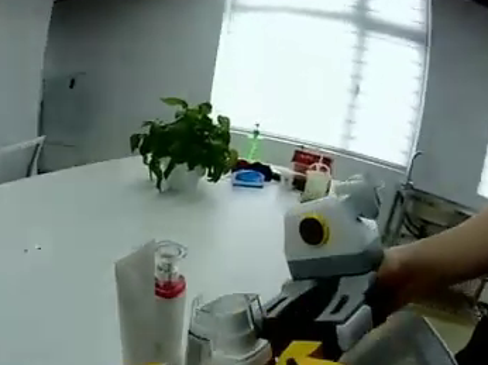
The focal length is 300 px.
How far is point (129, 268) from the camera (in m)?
0.252
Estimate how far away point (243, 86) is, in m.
2.371
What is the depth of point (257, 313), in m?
0.157
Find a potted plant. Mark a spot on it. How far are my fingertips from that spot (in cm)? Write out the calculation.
Where the fingertips would meet: pixel (210, 339), depth ≈ 12.4 cm
Potted plant: pixel (186, 148), depth ≈ 96.2 cm
Forward = object depth − fingertip depth = 96.2 − 12.4 = 83.8 cm
Right of the fingertips ≈ -9.5 cm
Down from the fingertips ≈ -30.5 cm
Total distance = √(forward² + right² + down²) = √(83.8² + (-9.5)² + (-30.5)²) = 89.7 cm
